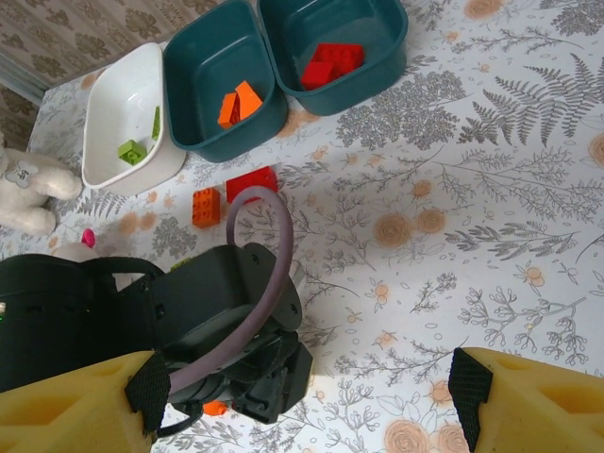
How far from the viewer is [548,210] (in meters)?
0.34

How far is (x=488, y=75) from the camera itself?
41.2 centimetres

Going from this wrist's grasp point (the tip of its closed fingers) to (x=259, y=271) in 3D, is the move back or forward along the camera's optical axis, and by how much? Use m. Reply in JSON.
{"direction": "forward", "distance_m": 0.106}

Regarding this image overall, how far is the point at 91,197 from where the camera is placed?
0.63 m

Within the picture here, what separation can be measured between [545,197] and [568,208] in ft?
0.07

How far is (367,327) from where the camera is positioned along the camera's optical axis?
0.37 meters

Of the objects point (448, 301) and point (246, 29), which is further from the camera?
point (246, 29)

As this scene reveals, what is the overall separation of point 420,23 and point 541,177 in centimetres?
26.0

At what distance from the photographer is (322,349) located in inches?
15.10

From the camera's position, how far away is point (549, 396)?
2.74 inches

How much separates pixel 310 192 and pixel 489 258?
21.1cm

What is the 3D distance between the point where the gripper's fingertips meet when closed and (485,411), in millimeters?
41

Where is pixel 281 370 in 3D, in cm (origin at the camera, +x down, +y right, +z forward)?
(10.9, -1.7, 27.7)

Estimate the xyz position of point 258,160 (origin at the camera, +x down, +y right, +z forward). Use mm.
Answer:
(-90, -64, 506)

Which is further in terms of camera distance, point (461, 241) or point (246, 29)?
point (246, 29)

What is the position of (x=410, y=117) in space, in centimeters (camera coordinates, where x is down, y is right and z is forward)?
(-12.9, 12.4, 43.5)

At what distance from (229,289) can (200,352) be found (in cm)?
4.4

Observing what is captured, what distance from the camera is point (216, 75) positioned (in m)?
0.60

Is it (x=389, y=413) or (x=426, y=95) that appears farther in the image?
(x=426, y=95)

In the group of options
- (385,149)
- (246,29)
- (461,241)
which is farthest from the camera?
(246,29)

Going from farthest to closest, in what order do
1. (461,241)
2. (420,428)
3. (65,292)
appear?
(461,241) → (420,428) → (65,292)

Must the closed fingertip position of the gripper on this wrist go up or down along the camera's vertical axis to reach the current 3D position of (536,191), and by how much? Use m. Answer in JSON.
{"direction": "up", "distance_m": 0.069}

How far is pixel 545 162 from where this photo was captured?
0.36 meters

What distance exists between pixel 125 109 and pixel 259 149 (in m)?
0.32

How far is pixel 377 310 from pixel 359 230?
0.293 ft

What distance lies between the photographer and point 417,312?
35.8cm

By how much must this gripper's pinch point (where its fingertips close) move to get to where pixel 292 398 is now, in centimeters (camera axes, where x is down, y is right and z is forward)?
(11.1, -1.2, 21.7)
